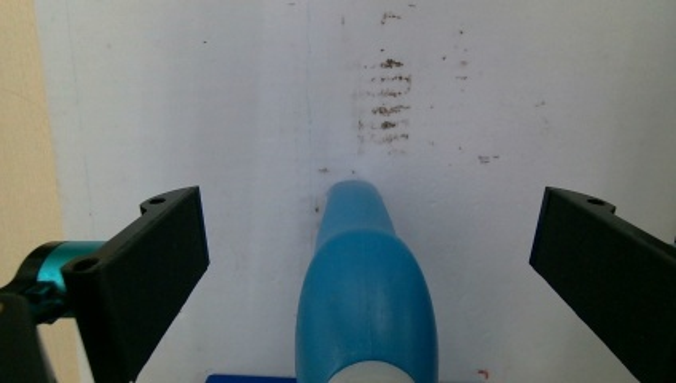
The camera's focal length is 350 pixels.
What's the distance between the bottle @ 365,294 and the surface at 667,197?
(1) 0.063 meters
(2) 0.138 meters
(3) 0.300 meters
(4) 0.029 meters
(3)
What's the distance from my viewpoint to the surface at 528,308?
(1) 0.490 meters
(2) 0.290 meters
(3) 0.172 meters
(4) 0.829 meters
(2)
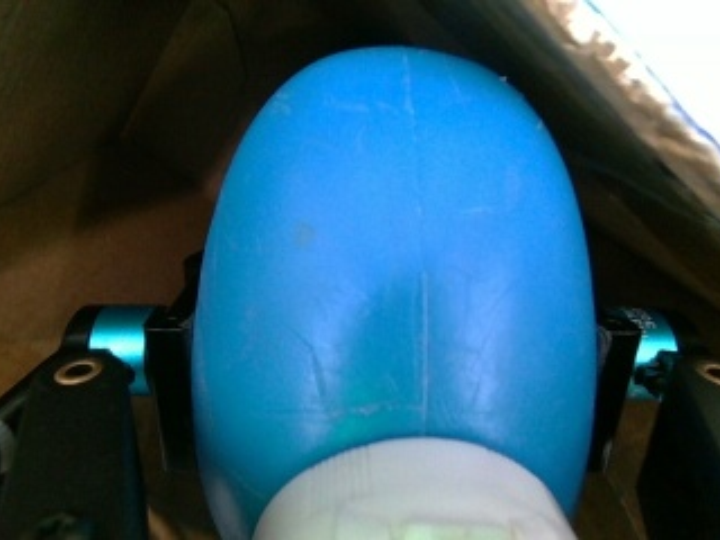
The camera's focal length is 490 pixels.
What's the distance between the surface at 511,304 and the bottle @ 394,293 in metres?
0.016 meters.
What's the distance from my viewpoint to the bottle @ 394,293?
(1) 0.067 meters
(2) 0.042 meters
(1)
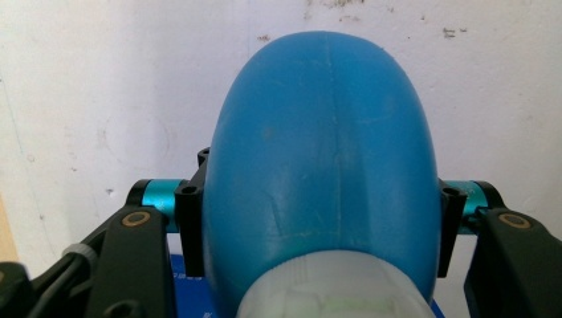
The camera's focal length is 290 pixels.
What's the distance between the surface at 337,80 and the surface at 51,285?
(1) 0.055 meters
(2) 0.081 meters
(2)
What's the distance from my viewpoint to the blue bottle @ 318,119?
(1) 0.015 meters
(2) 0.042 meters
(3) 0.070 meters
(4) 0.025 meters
(3)
